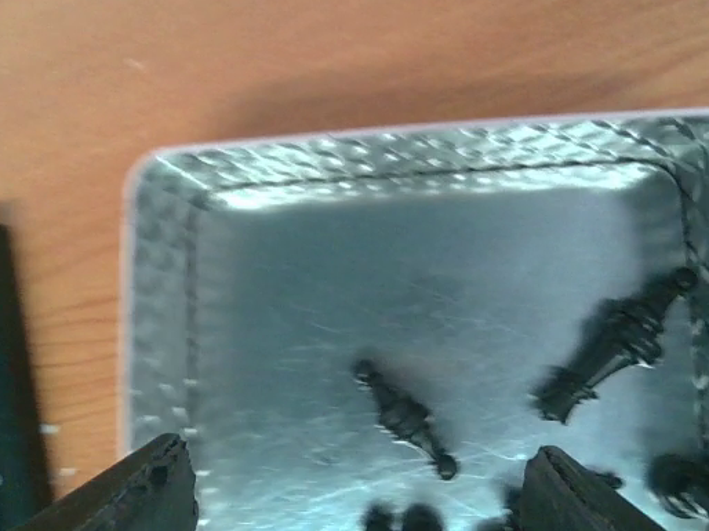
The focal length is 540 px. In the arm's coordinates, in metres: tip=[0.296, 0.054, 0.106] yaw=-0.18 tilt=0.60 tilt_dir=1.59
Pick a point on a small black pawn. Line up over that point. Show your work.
Small black pawn: at (421, 524)
Where the gripper would land: (399, 403)
Gap right in the image ≈ 0.006 m
Gap up in the image ≈ -0.041 m
Image right, in the arm's axes = (cos(yaw), sin(yaw)) = (cos(-0.18), sin(-0.18)) = (0.984, -0.179)
Image up, in the arm's axes = (-sin(yaw), cos(yaw)) = (0.179, 0.984)
Move = gap right × image right + gap up × image up = 0.006 × (0.984, -0.179) + (-0.041) × (0.179, 0.984) = (-0.001, -0.041) m
New position = tip + move = (0.296, 0.054) + (-0.001, -0.041) = (0.295, 0.013) m
Length of the move = √((-0.001)² + (-0.041)²) = 0.041 m
Lined up before moving (within 0.02 m)? 0.041 ≥ 0.02, so no
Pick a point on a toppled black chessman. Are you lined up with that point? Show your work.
Toppled black chessman: at (403, 417)
Where the gripper would land: (399, 403)
Gap right in the image ≈ 0.002 m
Gap up in the image ≈ -0.005 m
Image right, in the arm's axes = (cos(yaw), sin(yaw)) = (cos(-0.18), sin(-0.18)) = (0.984, -0.179)
Image up, in the arm's axes = (-sin(yaw), cos(yaw)) = (0.179, 0.984)
Move = gap right × image right + gap up × image up = 0.002 × (0.984, -0.179) + (-0.005) × (0.179, 0.984) = (0.001, -0.005) m
New position = tip + move = (0.296, 0.054) + (0.001, -0.005) = (0.297, 0.049) m
Length of the move = √(0.001² + (-0.005)²) = 0.005 m
Lined up (within 0.02 m)? 0.005 < 0.02, so yes
